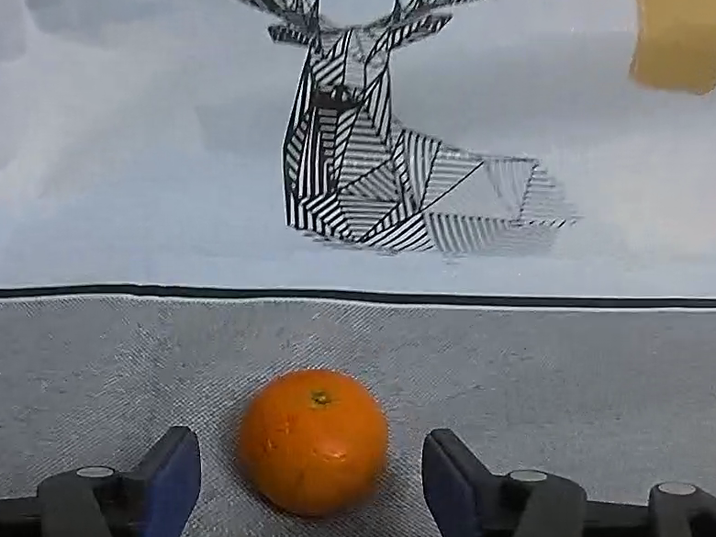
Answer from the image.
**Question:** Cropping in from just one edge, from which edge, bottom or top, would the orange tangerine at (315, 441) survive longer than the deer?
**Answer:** top

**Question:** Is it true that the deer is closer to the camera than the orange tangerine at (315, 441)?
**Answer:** no

